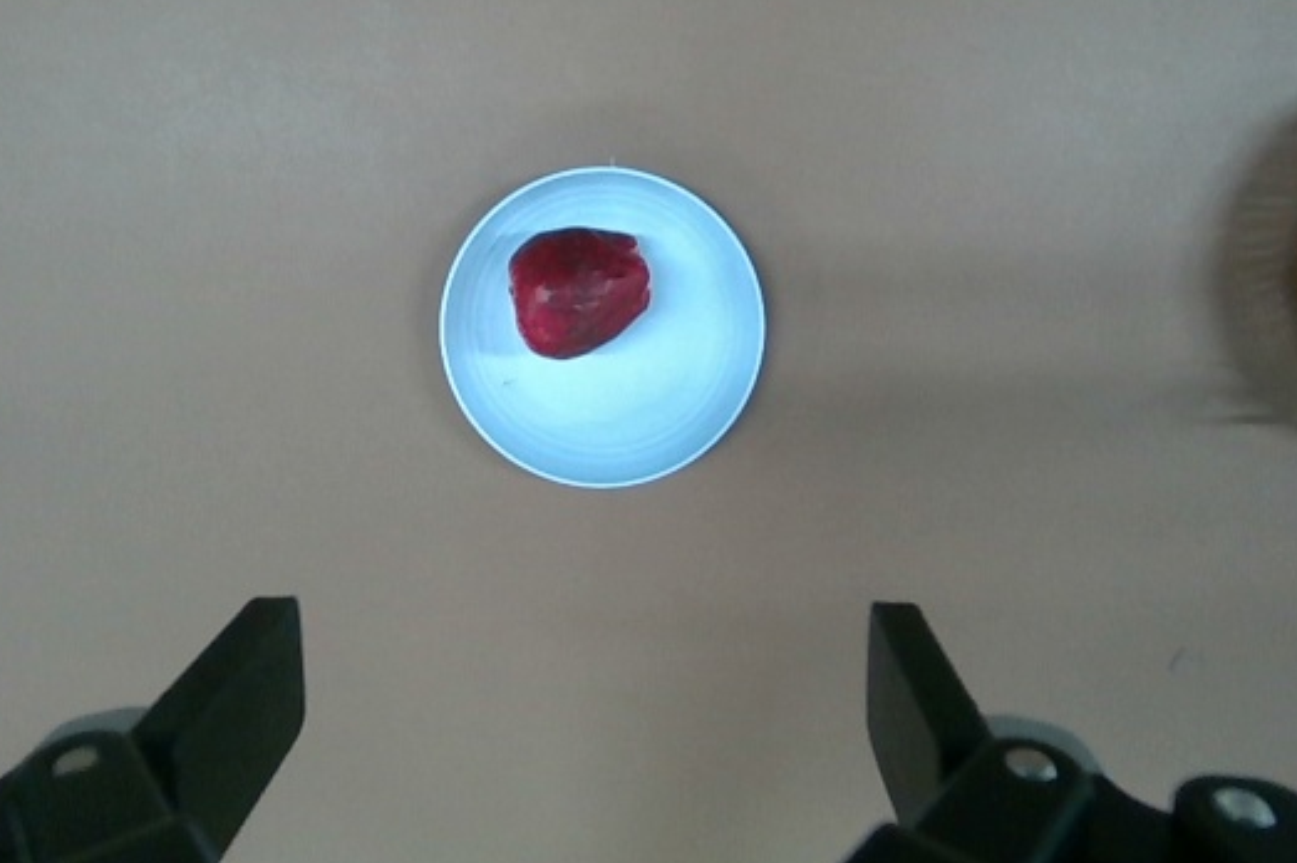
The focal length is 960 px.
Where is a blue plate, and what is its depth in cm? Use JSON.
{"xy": [618, 415], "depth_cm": 61.8}
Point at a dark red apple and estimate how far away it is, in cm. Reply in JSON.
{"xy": [579, 278], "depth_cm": 53.7}
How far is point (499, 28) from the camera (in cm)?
59.2
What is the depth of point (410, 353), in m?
0.614
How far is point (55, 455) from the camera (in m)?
0.611
